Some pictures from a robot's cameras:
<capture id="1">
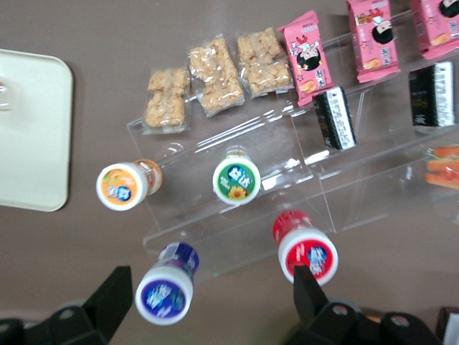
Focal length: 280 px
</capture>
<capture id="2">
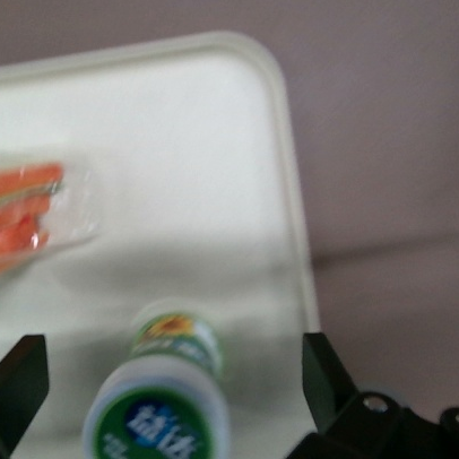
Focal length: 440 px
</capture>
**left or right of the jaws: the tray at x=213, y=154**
right

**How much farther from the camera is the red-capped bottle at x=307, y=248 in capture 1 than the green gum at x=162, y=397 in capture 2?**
4.2 inches

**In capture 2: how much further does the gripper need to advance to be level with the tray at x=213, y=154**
3.7 inches

